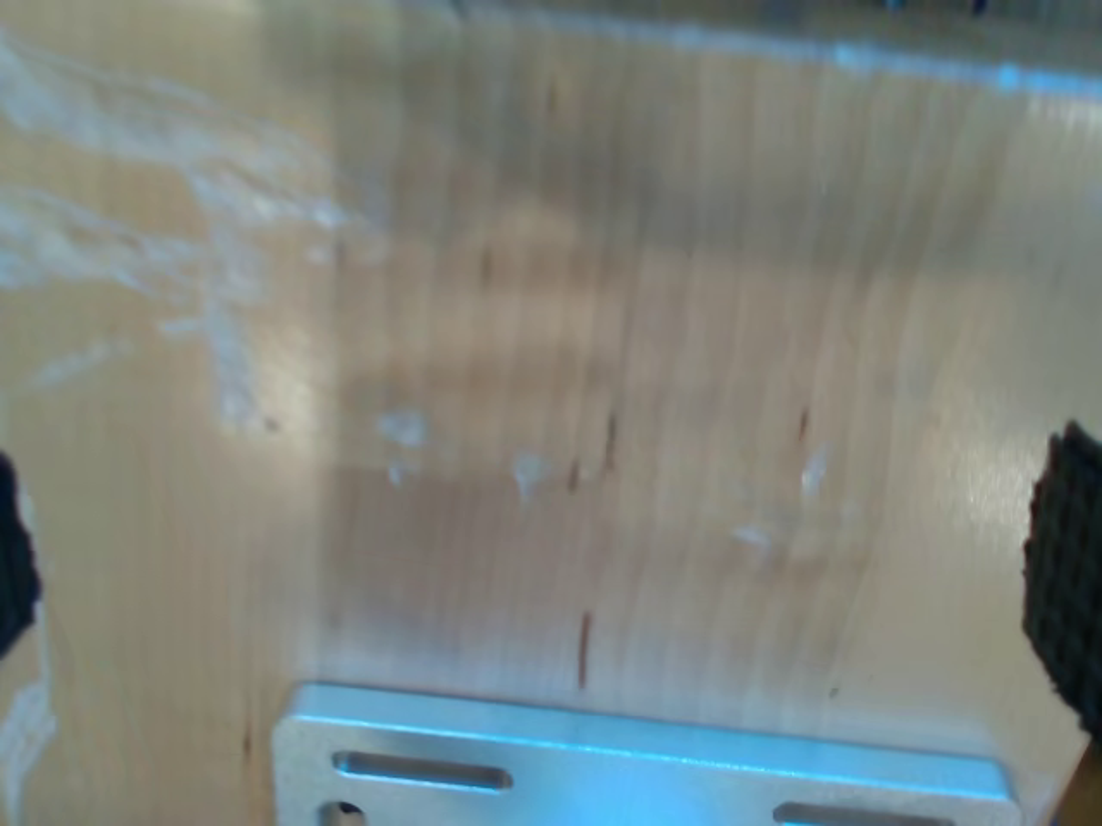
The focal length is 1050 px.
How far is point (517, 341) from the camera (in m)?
0.155
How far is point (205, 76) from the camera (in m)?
0.141
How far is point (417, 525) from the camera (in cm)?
17.3
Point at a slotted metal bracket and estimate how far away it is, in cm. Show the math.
Position in the image: (637, 758)
Edges: (274, 754), (965, 754)
Apparent span = 965 − 274 = 691 px
True span ≈ 12.4 cm
Distance = focal length × true span / apparent span = 1050 × 12.4 / 691 = 18.8 cm
